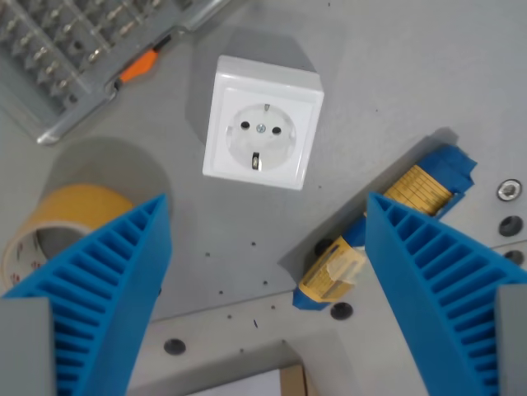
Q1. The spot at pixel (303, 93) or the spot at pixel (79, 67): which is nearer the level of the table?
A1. the spot at pixel (79, 67)

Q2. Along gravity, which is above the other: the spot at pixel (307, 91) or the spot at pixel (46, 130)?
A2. the spot at pixel (307, 91)

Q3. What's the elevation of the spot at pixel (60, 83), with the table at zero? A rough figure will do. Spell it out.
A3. sixteen millimetres

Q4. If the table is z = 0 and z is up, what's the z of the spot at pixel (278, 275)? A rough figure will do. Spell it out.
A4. zero millimetres

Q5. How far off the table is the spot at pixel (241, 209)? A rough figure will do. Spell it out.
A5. zero millimetres

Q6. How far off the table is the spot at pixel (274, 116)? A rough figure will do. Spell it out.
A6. thirty-six millimetres

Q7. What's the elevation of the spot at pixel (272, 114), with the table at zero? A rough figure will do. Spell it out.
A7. thirty-six millimetres

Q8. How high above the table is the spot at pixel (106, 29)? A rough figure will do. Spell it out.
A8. seventeen millimetres

